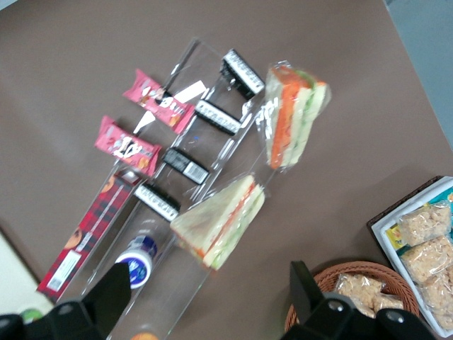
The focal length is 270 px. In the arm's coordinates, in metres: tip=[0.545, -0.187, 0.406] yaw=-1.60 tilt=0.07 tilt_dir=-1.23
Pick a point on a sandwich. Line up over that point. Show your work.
Sandwich: at (209, 229)
Going straight down, the gripper lands at: (213, 175)
Offset right in the image ~ -0.005 m
Offset up in the image ~ -0.037 m
Image right, in the arm's axes = (cos(yaw), sin(yaw)) = (cos(-1.60), sin(-1.60)) = (-0.029, -1.000)
Image up, in the arm's axes = (-sin(yaw), cos(yaw)) = (1.000, -0.029)
Move = offset right * image right + offset up * image up = -0.005 * (-0.029, -1.000) + (-0.037) * (1.000, -0.029) = (-0.037, 0.006) m
Goal = tip + move = (0.545, -0.187) + (-0.037, 0.006) = (0.508, -0.181) m
Length of the move = sqrt((-0.037)**2 + 0.006**2) = 0.037 m
Lined up already (within 0.02 m)? 0.037 >= 0.02, so no
